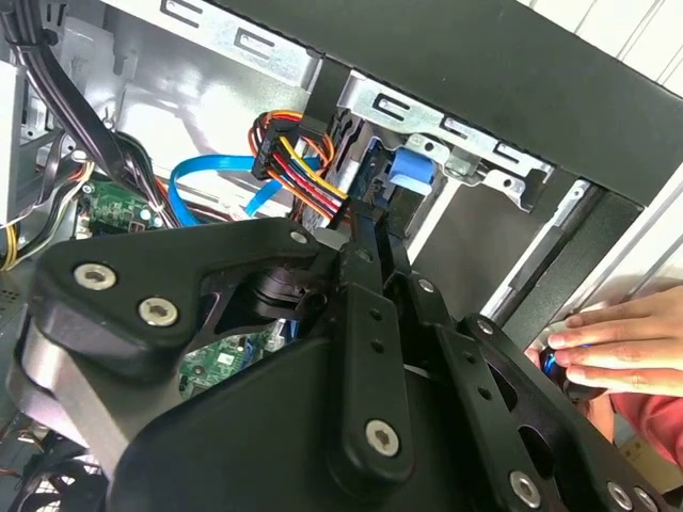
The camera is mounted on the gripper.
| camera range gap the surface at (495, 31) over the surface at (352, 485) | 6.7 centimeters |
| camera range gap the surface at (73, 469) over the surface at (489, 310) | 16.6 centimeters |
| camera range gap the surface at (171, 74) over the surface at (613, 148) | 13.9 centimeters |
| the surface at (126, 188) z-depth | 24.1 centimeters |
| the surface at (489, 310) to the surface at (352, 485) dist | 14.1 centimeters |
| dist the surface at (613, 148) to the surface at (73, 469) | 43.8 centimeters |
